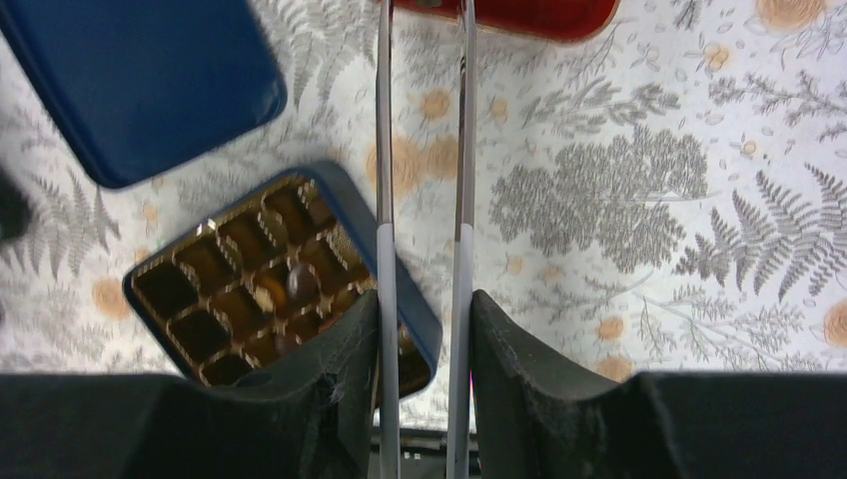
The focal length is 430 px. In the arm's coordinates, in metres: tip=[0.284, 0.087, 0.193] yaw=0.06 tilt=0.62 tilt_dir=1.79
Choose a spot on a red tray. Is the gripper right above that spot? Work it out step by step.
Red tray: pixel (559, 20)
Going straight down, the gripper lands at: (457, 203)
Error right in the image ≈ 0.068 m
Error up in the image ≈ 0.125 m
Image right, in the arm's axes = (cos(yaw), sin(yaw)) = (cos(0.06), sin(0.06)) = (0.998, 0.060)
Image up, in the arm's axes = (-sin(yaw), cos(yaw)) = (-0.060, 0.998)
Move = error right × image right + error up × image up = 0.068 × (0.998, 0.060) + 0.125 × (-0.060, 0.998) = (0.060, 0.129) m
Goal = tip + move = (0.284, 0.087) + (0.060, 0.129) = (0.344, 0.216) m
Length of the move = √(0.060² + 0.129²) = 0.142 m
Lined up (within 0.02 m)? 0.142 ≥ 0.02, so no
